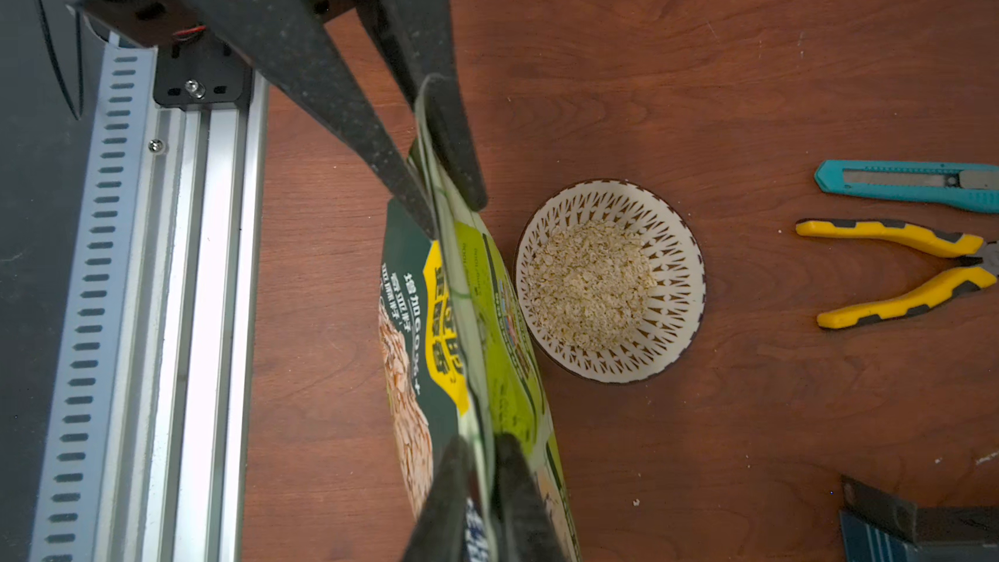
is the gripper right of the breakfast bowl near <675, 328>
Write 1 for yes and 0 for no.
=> 0
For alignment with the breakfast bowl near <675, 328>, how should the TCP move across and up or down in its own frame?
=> 11.6 centimetres right and 6.9 centimetres down
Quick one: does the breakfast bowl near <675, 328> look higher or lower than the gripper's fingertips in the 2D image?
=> higher
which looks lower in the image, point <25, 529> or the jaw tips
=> point <25, 529>
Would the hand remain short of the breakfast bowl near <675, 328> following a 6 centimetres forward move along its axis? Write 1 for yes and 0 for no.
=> 1
